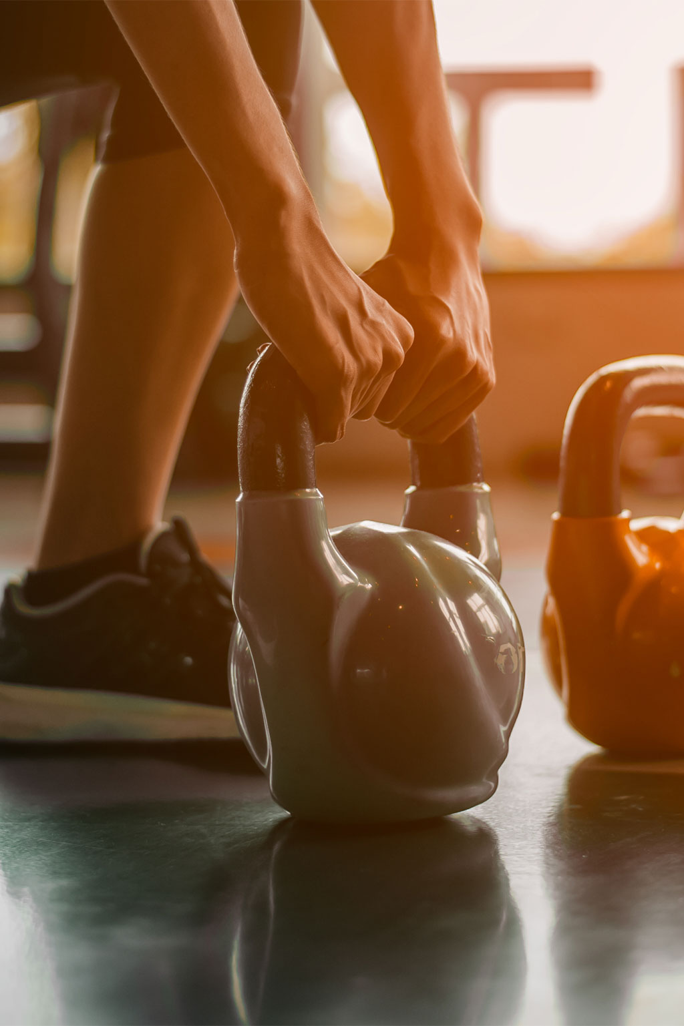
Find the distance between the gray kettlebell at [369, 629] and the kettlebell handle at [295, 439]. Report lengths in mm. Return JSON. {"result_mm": 110}
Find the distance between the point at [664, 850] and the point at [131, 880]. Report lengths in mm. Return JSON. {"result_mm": 281}
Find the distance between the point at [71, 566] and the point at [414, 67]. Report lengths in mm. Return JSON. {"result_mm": 421}
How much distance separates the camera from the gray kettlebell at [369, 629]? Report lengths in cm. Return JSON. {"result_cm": 91.5}
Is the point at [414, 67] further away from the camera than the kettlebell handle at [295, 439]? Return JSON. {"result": true}
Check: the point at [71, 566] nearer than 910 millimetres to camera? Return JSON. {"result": false}
